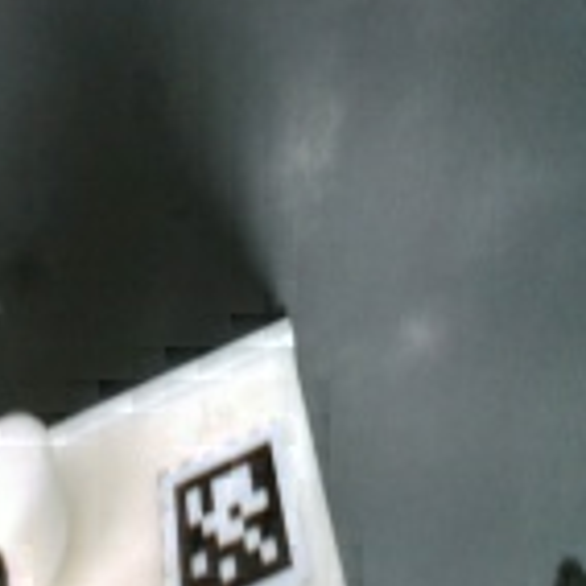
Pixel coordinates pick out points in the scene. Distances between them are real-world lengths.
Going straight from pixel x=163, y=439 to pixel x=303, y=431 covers one inch.
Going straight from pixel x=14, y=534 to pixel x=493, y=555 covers five inches.
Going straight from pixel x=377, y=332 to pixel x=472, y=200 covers one inch.
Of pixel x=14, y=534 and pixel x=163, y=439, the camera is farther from pixel x=163, y=439.
